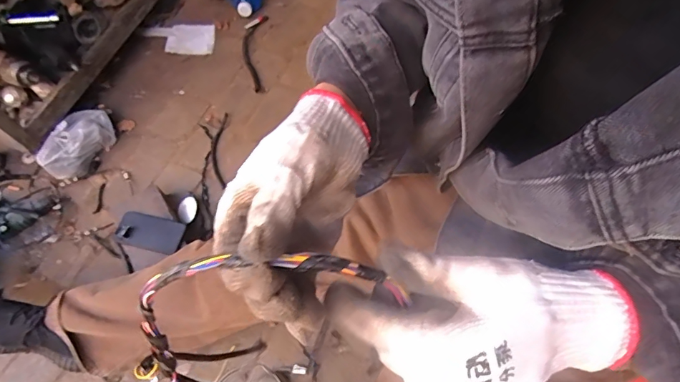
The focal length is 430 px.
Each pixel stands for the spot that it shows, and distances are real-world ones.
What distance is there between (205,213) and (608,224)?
948mm

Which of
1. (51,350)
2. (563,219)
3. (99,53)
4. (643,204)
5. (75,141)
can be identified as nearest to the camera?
(643,204)

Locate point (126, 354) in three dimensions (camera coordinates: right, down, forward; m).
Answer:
(-0.392, 0.300, 0.790)

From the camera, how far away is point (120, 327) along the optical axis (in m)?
0.778

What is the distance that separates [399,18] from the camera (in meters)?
0.374

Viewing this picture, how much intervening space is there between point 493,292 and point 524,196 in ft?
0.184

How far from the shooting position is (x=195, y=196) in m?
1.051

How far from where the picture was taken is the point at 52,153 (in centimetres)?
100.3

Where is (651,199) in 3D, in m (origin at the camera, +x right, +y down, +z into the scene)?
(0.130, 0.004, 0.180)

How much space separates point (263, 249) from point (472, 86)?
154 mm

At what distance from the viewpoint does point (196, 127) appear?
1154 millimetres

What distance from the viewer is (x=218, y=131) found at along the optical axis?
3.700 ft

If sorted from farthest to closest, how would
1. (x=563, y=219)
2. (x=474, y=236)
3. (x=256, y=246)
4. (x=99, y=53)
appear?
(x=99, y=53)
(x=474, y=236)
(x=256, y=246)
(x=563, y=219)

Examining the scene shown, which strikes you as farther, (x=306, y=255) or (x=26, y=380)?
(x=26, y=380)

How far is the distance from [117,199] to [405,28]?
0.906 metres

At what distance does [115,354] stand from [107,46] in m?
0.812

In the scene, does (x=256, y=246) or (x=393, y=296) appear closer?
(x=256, y=246)

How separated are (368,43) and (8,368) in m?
0.995

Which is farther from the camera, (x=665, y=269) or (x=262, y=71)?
(x=262, y=71)

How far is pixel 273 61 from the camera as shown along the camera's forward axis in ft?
4.129

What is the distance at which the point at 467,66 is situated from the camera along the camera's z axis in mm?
252

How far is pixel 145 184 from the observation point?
3.506 ft

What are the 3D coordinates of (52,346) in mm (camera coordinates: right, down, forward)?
(-534, 289, 801)
